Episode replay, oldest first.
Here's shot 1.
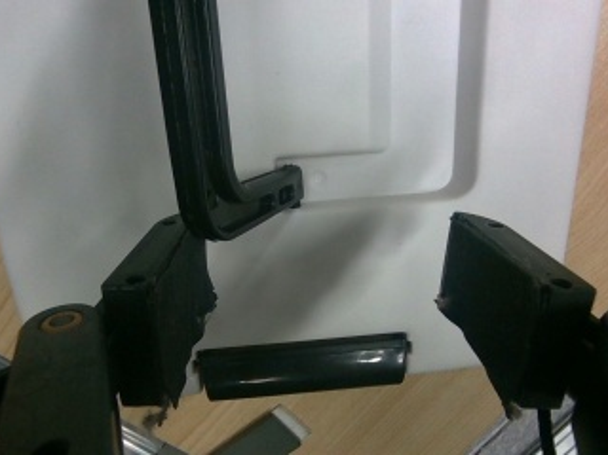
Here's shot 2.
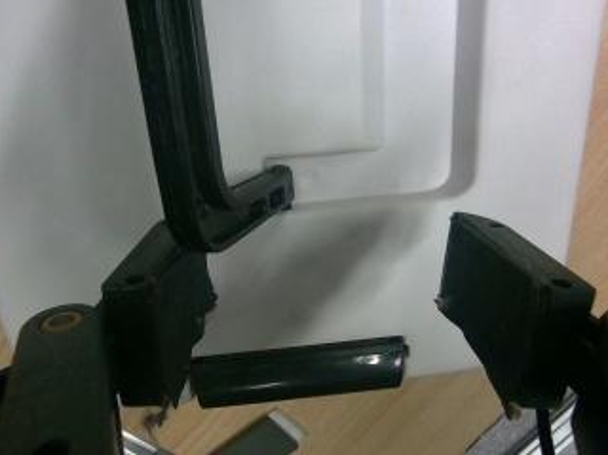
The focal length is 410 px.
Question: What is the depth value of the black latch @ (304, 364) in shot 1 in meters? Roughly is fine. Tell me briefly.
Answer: The black latch @ (304, 364) in shot 1 sits about 0.14 metres away.

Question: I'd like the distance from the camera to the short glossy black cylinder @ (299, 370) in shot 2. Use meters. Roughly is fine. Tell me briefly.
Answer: It's about 0.13 metres away.

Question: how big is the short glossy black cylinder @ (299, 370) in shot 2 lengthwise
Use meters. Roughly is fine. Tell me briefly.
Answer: Roughly 0.07 metres at its longest.

